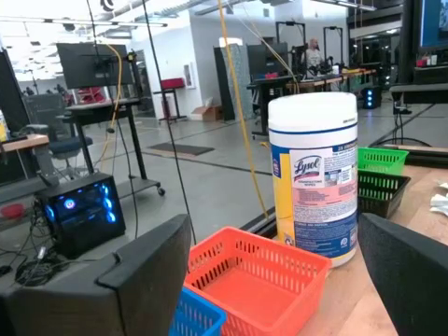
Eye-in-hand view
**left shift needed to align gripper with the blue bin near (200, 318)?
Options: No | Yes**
Yes

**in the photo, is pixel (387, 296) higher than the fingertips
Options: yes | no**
no

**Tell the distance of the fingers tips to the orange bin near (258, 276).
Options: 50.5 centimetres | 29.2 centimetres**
29.2 centimetres

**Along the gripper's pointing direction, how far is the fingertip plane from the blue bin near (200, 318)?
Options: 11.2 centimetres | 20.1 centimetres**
11.2 centimetres

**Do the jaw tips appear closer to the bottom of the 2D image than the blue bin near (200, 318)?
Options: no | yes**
no

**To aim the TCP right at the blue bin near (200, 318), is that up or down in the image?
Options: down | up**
down

